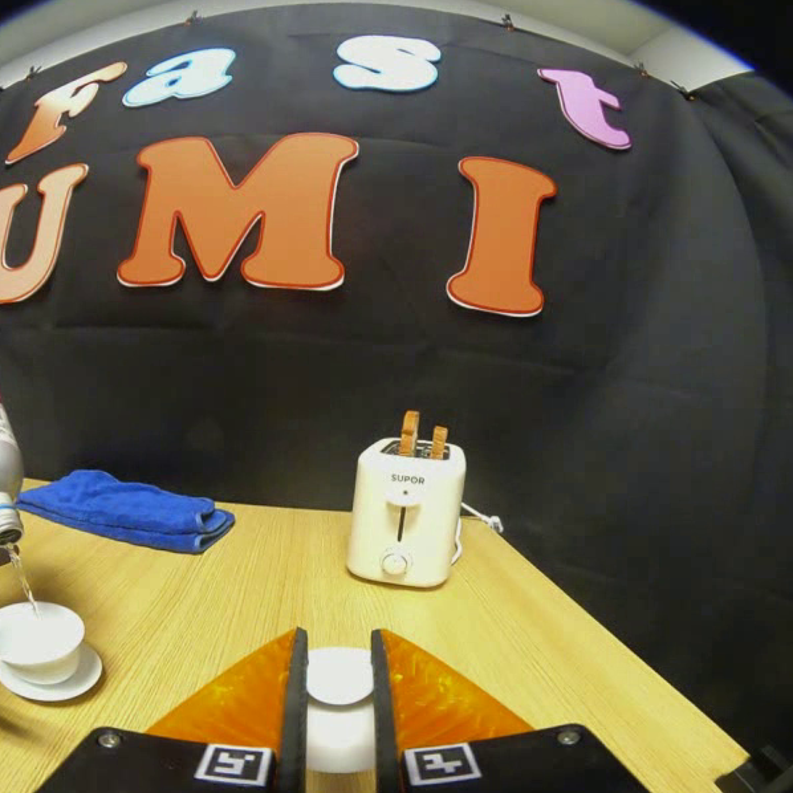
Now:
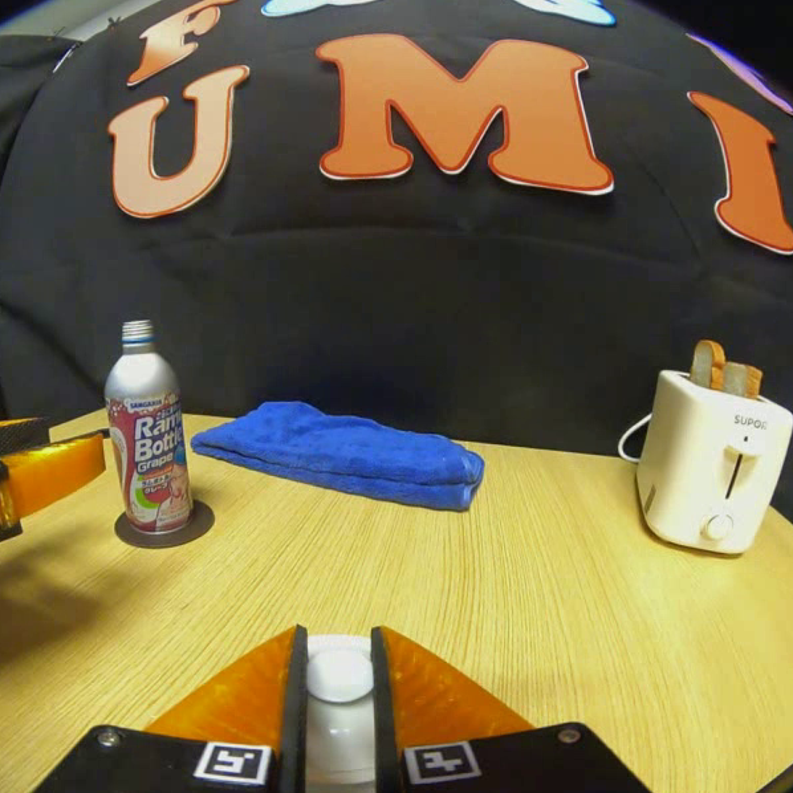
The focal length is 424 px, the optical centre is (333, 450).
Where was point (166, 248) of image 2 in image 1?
[6, 333]
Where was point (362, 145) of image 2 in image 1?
[149, 255]
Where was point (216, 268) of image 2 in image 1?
[40, 355]
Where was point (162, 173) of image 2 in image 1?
[10, 263]
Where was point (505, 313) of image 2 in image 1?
[250, 396]
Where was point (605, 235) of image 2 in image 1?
[335, 324]
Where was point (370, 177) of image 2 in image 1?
[152, 284]
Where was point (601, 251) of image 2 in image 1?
[331, 339]
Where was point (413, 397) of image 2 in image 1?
[183, 465]
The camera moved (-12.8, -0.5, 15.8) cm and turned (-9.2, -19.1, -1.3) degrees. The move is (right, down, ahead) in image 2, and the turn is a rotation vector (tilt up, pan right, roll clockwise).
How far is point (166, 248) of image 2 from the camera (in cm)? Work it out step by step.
Same point in image 1: (6, 333)
Lens distortion: too large to triangulate
Depth by eye ≈ 58.3 cm
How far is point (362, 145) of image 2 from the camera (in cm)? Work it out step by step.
Same point in image 1: (149, 255)
Lens distortion: too large to triangulate
Depth by eye ≈ 42.1 cm
